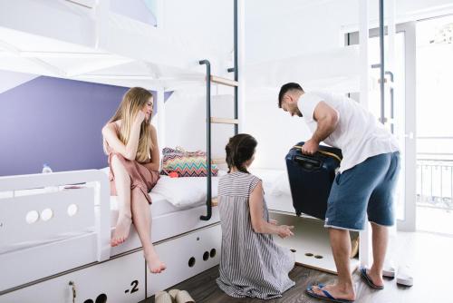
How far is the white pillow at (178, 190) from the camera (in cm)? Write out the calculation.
Edges: (151, 191), (206, 193)
True size ~ 33.3 cm
Size in the image = sqrt((206 - 151)**2 + (193 - 191)**2) = 55 px
Focal length ~ 320 px
Depth = focal length * true size / size in the image = 320 * 33.3 / 55 = 193.7 cm
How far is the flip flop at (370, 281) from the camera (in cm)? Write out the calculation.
Edges: (361, 268), (380, 289)
True size ~ 17.7 cm
Size in the image = sqrt((380 - 361)**2 + (289 - 268)**2) = 28 px
Depth = focal length * true size / size in the image = 320 * 17.7 / 28 = 202.3 cm
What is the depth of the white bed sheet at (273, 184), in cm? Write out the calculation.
Edges: (252, 173), (287, 173)
True size ~ 28.8 cm
Size in the image = 287 - 252 = 35 px
Depth = focal length * true size / size in the image = 320 * 28.8 / 35 = 263.3 cm
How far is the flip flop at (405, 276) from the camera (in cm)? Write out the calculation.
Edges: (404, 265), (404, 286)
True size ~ 12.9 cm
Size in the image = 286 - 265 = 21 px
Depth = focal length * true size / size in the image = 320 * 12.9 / 21 = 196.6 cm
